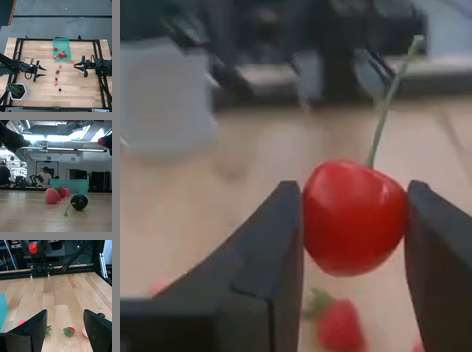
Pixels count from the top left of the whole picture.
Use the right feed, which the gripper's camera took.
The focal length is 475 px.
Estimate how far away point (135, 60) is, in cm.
52.6
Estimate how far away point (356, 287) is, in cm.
36.5
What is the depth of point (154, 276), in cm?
39.0
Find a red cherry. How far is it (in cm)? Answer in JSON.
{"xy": [350, 217], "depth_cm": 9.8}
